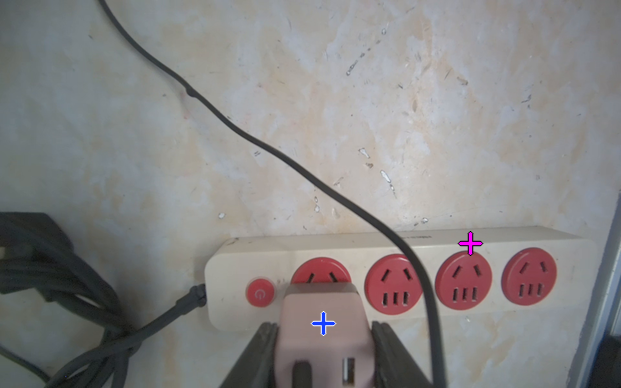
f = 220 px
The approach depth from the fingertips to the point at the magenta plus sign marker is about 4.3 cm.
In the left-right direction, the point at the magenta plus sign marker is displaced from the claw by 9.1 cm right.
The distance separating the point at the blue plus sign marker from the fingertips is 1.4 cm.
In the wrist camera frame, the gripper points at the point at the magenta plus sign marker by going up.
